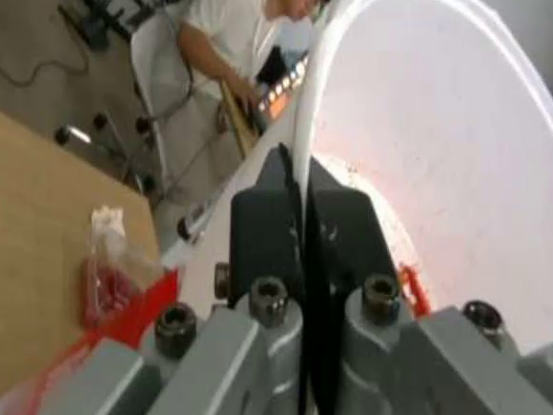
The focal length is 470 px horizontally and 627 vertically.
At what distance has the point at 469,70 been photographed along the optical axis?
0.732 ft

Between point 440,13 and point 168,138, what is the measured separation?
70.05 inches

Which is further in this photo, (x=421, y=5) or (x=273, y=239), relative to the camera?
(x=421, y=5)

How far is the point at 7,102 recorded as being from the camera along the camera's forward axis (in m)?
1.952

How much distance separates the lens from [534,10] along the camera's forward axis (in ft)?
13.570

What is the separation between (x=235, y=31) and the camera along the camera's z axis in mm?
1977

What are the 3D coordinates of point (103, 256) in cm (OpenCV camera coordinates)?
(-25.5, 5.3, 66.9)

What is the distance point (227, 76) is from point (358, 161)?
1581mm

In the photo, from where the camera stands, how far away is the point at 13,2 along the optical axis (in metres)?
2.303

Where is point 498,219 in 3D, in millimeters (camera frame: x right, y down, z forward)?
(113, 4, 245)

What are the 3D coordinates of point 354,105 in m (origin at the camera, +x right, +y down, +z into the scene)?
(0.036, -0.036, 0.218)

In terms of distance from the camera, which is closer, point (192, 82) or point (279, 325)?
point (279, 325)

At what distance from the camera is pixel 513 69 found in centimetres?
22.2

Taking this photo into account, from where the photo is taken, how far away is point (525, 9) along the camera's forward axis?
408.8cm

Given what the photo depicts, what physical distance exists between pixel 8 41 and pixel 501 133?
7.936ft

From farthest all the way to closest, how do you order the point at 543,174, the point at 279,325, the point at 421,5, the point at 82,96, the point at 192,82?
the point at 82,96 → the point at 192,82 → the point at 543,174 → the point at 421,5 → the point at 279,325

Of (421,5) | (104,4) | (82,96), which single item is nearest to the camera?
(421,5)

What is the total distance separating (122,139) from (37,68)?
1.875 feet

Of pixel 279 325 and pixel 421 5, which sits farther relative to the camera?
pixel 421 5

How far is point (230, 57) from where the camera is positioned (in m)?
2.007

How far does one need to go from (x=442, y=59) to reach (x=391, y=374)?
0.159 metres

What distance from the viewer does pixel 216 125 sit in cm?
186.0

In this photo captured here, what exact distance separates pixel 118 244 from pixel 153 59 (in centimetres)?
142.6
